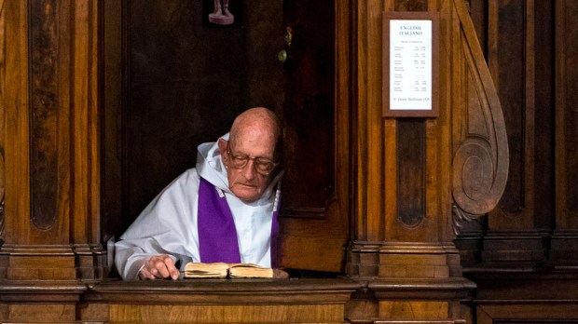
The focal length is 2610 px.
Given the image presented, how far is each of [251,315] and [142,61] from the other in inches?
125

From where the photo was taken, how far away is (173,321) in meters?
9.28

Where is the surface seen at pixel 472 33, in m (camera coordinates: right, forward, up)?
(0.68, 9.68, 0.48)

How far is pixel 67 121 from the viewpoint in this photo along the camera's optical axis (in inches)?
371

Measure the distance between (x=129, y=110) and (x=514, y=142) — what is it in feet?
5.81

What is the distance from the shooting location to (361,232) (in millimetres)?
9586

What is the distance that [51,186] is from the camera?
941cm

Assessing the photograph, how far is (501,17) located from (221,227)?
65.7 inches

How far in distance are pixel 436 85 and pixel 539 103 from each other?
2505 mm

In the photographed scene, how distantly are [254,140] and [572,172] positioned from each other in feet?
5.47

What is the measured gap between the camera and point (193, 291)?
9195 millimetres

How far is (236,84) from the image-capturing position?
500 inches

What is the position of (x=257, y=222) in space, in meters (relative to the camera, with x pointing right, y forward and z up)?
(-0.14, 11.35, -0.26)

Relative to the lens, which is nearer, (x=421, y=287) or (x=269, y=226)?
(x=421, y=287)

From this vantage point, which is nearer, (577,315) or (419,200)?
(419,200)

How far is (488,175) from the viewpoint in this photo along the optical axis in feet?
31.4

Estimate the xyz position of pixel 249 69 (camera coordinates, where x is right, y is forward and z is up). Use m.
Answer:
(-0.19, 12.73, 0.45)

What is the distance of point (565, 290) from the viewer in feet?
38.0

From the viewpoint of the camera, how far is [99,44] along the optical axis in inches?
380

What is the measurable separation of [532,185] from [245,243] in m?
1.45
